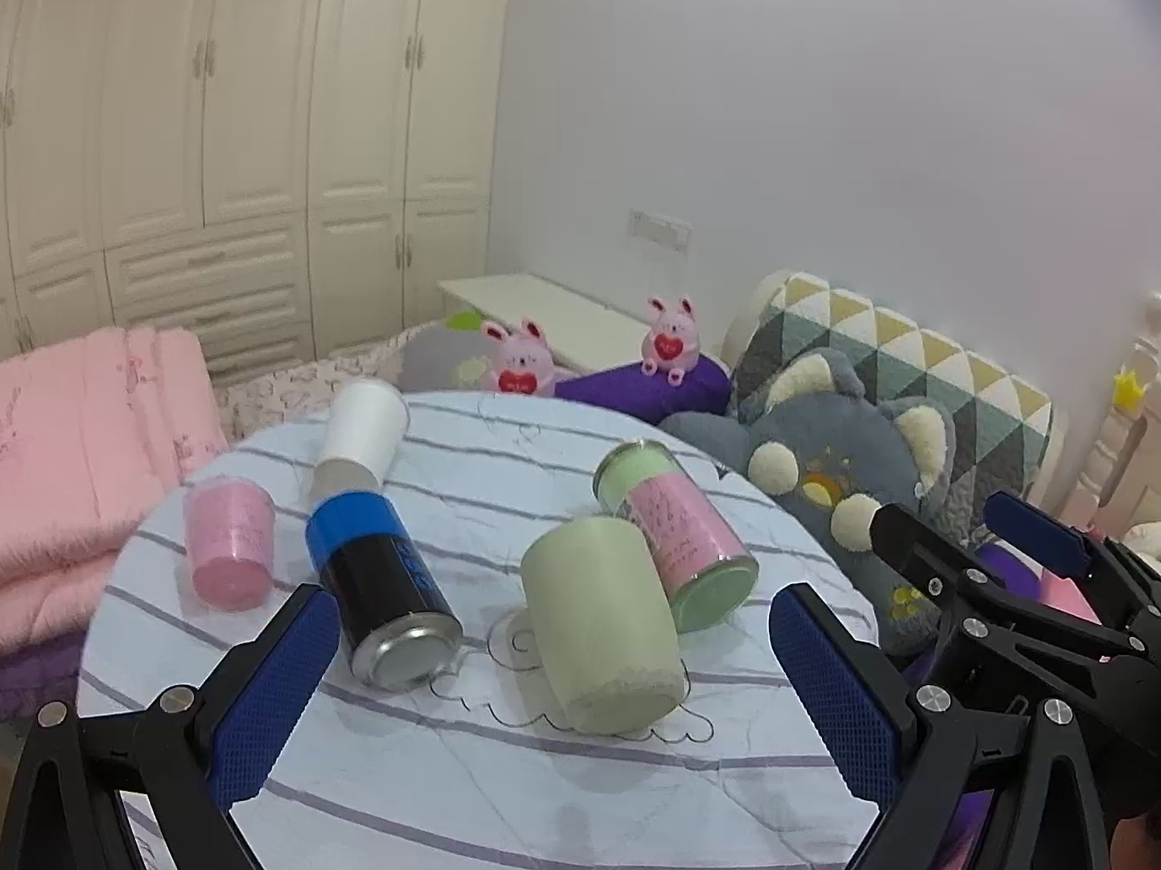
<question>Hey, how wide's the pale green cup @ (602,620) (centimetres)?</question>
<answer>My estimate is 7.2 centimetres.</answer>
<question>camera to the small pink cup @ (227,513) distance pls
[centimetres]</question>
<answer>I'd say 27.7 centimetres.</answer>
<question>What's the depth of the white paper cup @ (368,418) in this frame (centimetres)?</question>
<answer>The white paper cup @ (368,418) sits about 38.7 centimetres away.</answer>
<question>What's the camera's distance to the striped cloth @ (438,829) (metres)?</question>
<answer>It's about 0.189 metres away.</answer>
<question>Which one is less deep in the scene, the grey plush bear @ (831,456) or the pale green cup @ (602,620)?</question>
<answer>The pale green cup sits closer.</answer>
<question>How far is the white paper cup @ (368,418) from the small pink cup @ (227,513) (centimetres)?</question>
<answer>I'd say 14.0 centimetres.</answer>
